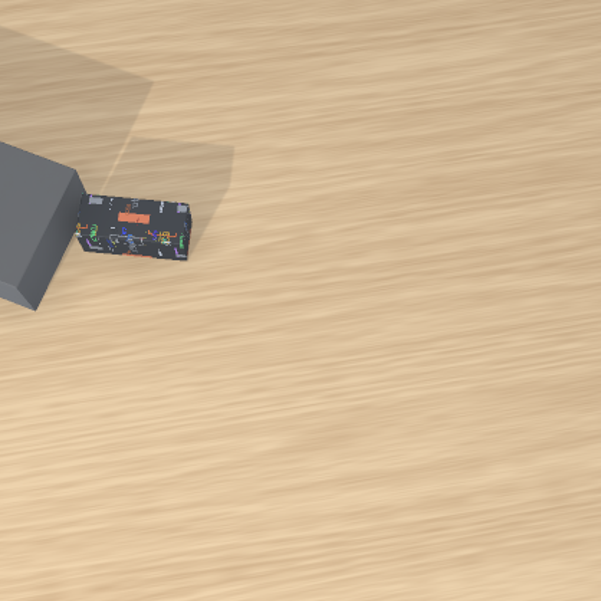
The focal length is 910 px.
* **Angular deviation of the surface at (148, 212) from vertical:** 90 deg
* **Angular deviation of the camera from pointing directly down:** 18 deg
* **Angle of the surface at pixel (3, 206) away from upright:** 90 deg
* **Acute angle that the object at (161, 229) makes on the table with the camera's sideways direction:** 5 deg
